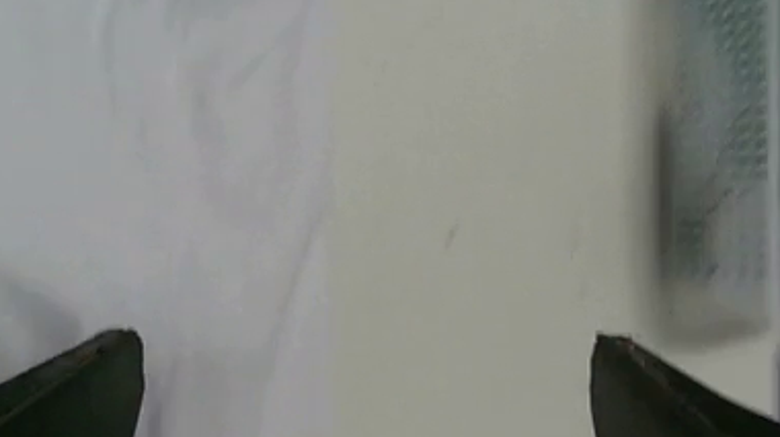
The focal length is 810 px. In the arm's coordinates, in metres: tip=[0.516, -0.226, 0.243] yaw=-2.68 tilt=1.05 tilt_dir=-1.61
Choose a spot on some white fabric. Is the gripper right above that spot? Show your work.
White fabric: at (74, 33)
Where the gripper would land: (19, 289)
Gap right in the picture ≈ 0.022 m
Gap up in the picture ≈ 0.105 m
Picture right, in the arm's axes = (cos(yaw), sin(yaw)) = (cos(-2.68), sin(-2.68)) = (-0.895, -0.445)
Picture up, in the arm's axes = (-sin(yaw), cos(yaw)) = (0.445, -0.895)
Move = gap right × picture right + gap up × picture up = 0.022 × (-0.895, -0.445) + 0.105 × (0.445, -0.895) = (0.027, -0.104) m
New position = tip + move = (0.516, -0.226) + (0.027, -0.104) = (0.543, -0.330) m
Distance to move = √(0.027² + (-0.104)²) = 0.107 m
Lined up (within 0.02 m)? 0.107 ≥ 0.02, so no
